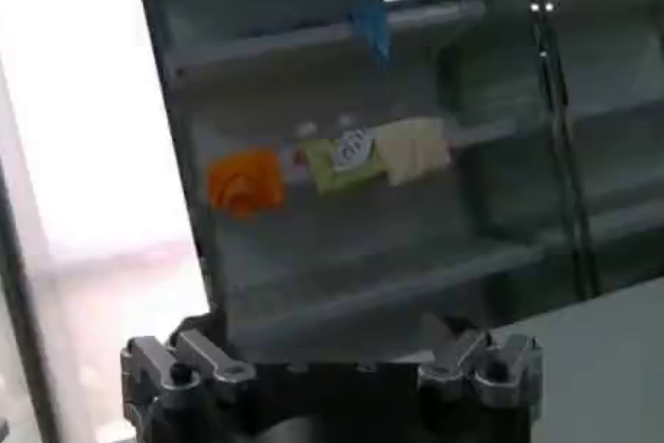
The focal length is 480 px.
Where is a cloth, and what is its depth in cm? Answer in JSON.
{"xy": [411, 142], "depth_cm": 125.6}
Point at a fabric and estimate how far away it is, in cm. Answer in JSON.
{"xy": [343, 158], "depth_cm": 122.1}
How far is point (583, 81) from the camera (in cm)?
176.5
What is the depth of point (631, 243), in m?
1.724
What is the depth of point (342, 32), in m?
1.257
